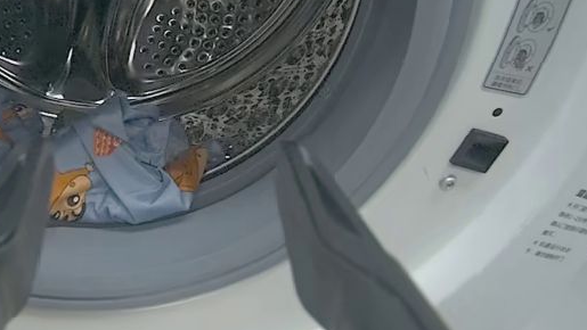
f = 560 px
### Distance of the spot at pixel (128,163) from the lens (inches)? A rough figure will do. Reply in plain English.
The spot at pixel (128,163) has a depth from the camera of 13 in.

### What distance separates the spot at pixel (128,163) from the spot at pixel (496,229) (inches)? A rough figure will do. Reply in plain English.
The vector from the spot at pixel (128,163) to the spot at pixel (496,229) has a length of 8 in.

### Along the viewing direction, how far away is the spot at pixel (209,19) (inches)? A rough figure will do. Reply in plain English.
In this image, the depth of the spot at pixel (209,19) is roughly 23 in.

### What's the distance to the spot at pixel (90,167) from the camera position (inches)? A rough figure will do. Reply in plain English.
The spot at pixel (90,167) sits 13 in from the camera.

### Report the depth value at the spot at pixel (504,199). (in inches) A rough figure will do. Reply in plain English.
From the viewpoint of this photo, the spot at pixel (504,199) is 13 in away.

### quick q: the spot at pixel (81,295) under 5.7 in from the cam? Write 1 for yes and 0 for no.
0

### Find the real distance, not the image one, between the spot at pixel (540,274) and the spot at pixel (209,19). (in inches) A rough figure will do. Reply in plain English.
The estimated distance from the spot at pixel (209,19) to the spot at pixel (540,274) is 16 in.

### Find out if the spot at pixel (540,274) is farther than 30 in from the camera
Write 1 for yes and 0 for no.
0

